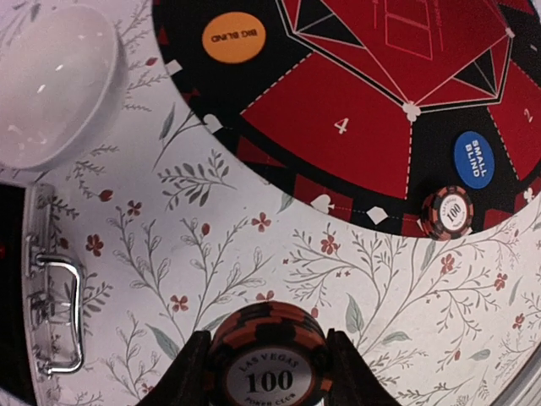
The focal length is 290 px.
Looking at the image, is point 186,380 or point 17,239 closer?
point 186,380

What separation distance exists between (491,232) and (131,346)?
12.40 inches

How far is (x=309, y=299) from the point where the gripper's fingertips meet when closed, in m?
0.11

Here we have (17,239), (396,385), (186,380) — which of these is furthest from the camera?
(396,385)

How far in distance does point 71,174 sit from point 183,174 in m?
0.10

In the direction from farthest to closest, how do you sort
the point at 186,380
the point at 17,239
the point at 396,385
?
the point at 396,385
the point at 17,239
the point at 186,380

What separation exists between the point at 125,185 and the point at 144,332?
0.366ft

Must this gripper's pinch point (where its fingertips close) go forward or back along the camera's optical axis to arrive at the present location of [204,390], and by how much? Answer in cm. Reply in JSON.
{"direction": "back", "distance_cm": 2.2}

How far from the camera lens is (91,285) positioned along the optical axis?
0.19 metres

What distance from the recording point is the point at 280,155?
0.642 ft

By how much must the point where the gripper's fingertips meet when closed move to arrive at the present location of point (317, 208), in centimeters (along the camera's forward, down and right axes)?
(10.1, -4.5, 3.4)

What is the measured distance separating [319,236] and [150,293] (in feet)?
0.42

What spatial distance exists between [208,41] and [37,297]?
242 mm

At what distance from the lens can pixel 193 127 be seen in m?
0.20

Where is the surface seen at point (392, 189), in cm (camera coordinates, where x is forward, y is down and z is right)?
(19.7, -0.7, 9.1)

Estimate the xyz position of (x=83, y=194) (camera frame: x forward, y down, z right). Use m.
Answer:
(0.193, -0.003, -0.143)

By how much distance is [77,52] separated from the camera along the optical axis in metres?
0.16

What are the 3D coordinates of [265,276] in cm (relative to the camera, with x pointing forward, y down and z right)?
(19.3, 5.3, -0.2)

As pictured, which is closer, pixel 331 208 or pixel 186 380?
pixel 186 380

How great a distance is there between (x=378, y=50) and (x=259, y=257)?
188 millimetres

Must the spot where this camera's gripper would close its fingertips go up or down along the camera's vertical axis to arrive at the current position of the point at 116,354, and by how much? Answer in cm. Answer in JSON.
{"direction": "down", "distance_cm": 7.4}

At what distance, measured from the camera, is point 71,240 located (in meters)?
0.19

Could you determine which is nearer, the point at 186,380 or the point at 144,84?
the point at 186,380

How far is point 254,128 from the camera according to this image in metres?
0.20

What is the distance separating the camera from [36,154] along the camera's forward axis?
0.14 metres

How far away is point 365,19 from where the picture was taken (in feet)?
0.67

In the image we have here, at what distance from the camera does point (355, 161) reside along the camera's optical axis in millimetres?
197
